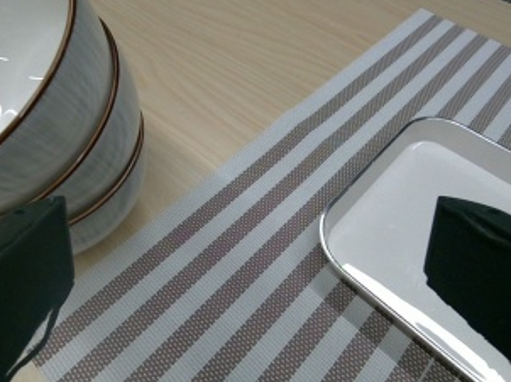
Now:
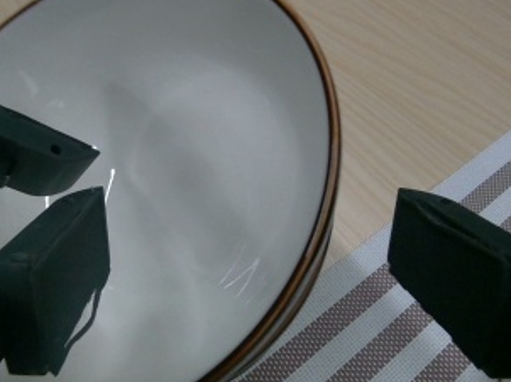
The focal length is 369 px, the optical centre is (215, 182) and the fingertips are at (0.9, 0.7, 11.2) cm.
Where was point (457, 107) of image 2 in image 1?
[301, 60]
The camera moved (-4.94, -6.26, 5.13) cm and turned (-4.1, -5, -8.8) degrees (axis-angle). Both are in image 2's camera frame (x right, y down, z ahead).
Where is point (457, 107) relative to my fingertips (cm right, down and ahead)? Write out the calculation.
Match in image 1: (301, 60)
Lens distortion: small
Corrected for the turn = (301, 60) rotated by (4.1, 5, 8.8) degrees = (359, 44)
Parallax in x = 359 - 457 = -98 px
Pixels from centre = 359 - 215 = 144 px
Depth = (focal length × move right - pixels from centre × move ahead) / parallax = (369 × (-4.94) - 144 × 5.13) / (-98) = (-1822.86 - 738.72) / (-98) = -2561.58 / (-98) = 26.1 cm
Right of the camera ≈ 17.3 cm
Down from the camera ≈ -5.4 cm
From the fingertips = (right, down, depth) - fingertips = (17.3, -5.4, 26.1) - (0.9, 0.7, 11.2) = (16.4, -6.1, 14.9) cm
Between the fingers? no
